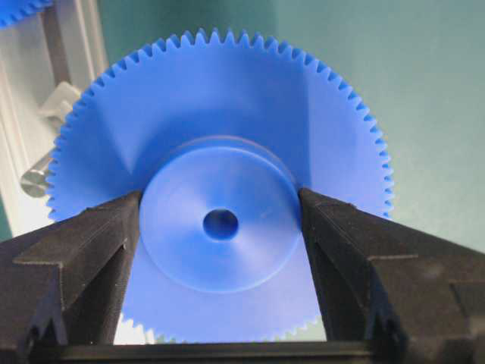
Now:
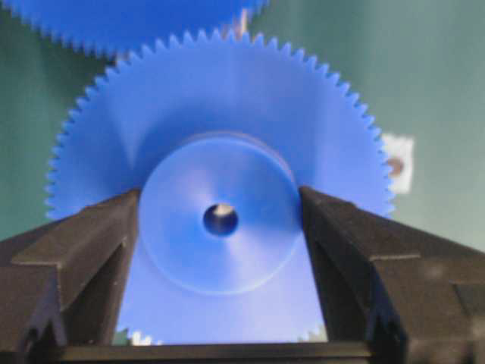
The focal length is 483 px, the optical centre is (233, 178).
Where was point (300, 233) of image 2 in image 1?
moved
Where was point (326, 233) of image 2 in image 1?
on the gripper
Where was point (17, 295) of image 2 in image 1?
on the gripper
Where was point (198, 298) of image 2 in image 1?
hidden
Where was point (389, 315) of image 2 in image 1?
on the gripper
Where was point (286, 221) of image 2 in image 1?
moved
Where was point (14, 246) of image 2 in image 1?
on the gripper
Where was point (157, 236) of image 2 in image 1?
moved
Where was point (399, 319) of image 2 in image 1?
on the gripper
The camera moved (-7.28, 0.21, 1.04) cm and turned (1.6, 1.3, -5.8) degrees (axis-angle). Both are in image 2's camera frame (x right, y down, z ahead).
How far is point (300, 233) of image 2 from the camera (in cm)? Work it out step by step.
In image 1: it moved, so can't triangulate
Depth ~ 15.0 cm
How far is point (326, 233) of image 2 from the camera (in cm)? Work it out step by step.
In image 1: it moves with the camera, so can't triangulate
Depth ~ 12.7 cm
